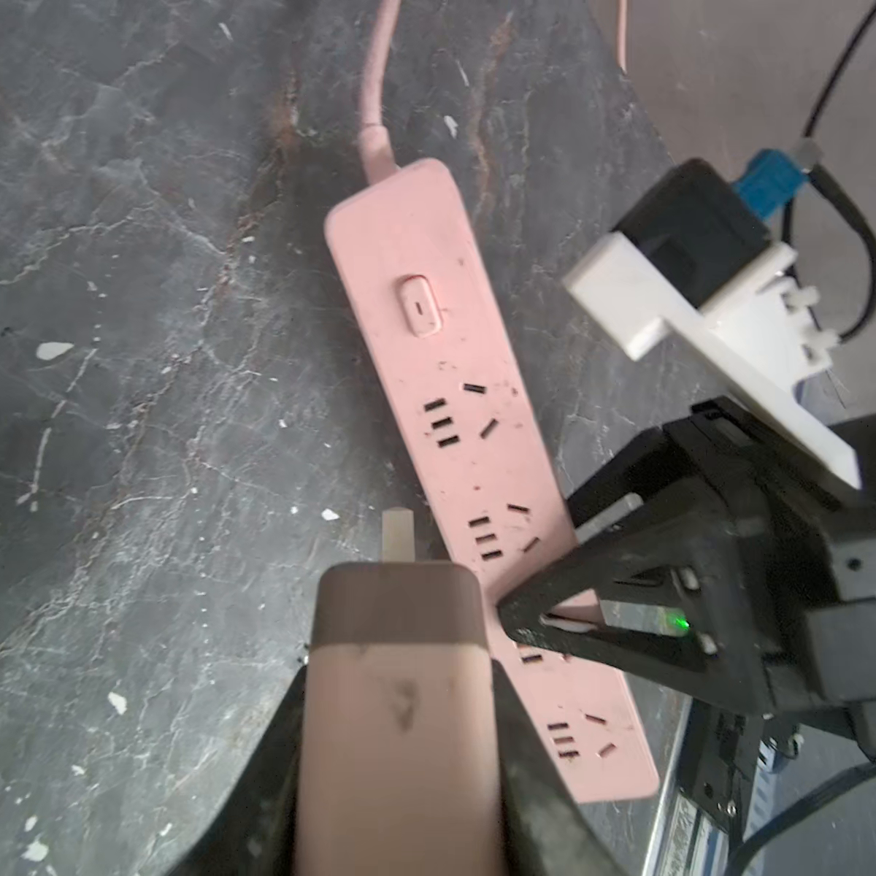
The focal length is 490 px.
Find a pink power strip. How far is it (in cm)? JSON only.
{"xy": [398, 232], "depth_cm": 14.9}
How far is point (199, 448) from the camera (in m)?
0.167
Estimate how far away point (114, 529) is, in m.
0.151
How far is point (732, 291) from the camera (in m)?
0.130
